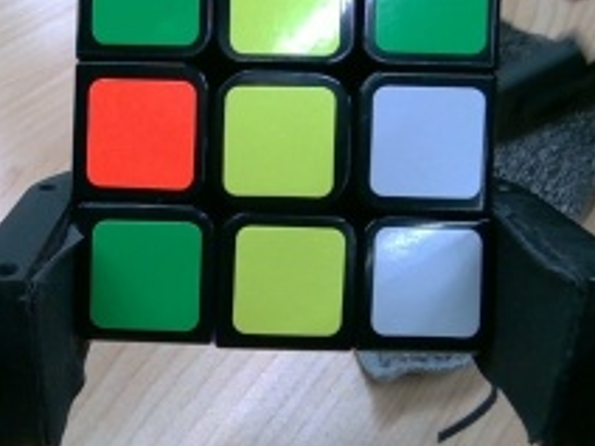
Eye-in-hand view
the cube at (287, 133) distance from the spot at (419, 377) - 0.128 metres
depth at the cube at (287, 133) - 0.086 metres
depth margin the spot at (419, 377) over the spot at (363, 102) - 0.106 metres
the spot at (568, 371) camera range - 0.074 metres
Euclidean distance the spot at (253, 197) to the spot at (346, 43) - 0.025 metres
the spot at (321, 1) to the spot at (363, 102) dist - 0.015 metres
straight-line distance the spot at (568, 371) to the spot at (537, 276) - 0.011 metres
